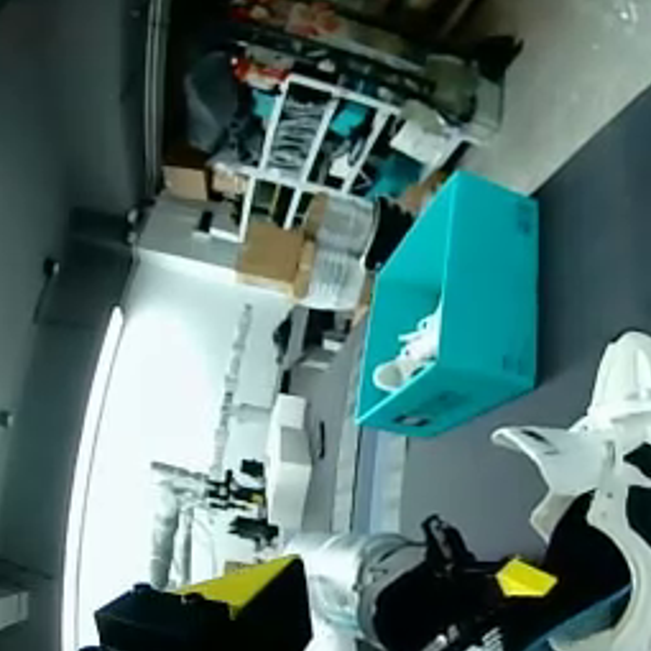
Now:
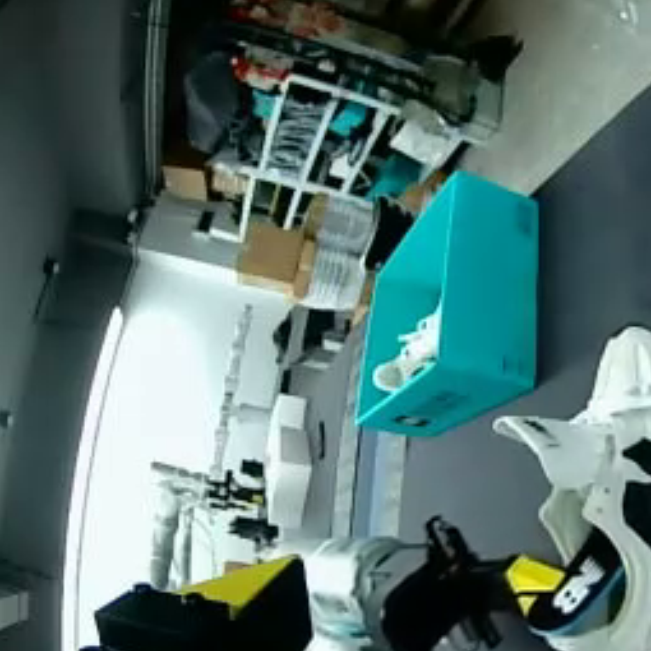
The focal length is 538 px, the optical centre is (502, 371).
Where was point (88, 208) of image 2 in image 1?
[87, 208]
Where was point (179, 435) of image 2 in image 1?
[179, 435]
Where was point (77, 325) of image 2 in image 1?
[77, 325]
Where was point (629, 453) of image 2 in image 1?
[630, 457]
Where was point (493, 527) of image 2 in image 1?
[491, 528]
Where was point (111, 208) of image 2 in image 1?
[110, 208]
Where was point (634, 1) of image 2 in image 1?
[634, 1]
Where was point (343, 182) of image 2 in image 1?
[343, 182]
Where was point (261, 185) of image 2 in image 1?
[261, 184]
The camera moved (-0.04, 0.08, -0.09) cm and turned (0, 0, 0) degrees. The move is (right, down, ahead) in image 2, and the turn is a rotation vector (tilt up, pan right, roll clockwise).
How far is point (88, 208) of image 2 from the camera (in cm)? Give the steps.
In image 1: (87, 208)
Lens distortion: too large to triangulate
Depth: about 400.8 cm
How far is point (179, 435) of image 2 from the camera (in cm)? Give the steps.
In image 1: (179, 435)
Lens distortion: too large to triangulate
Depth: about 417.1 cm
